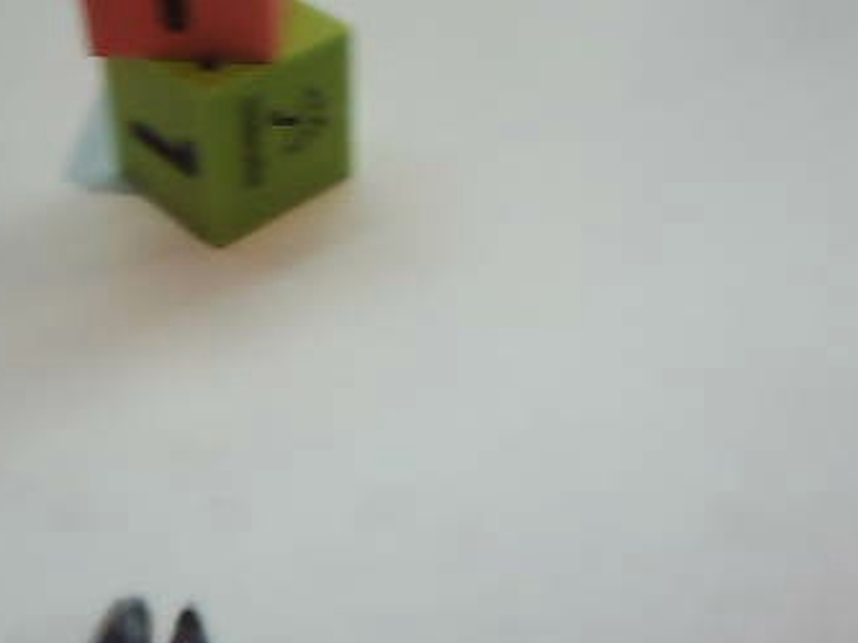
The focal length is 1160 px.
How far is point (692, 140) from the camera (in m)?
0.357
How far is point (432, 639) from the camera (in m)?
0.227
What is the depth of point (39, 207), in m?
0.342
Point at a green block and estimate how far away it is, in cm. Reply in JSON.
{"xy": [227, 142], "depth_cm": 30.6}
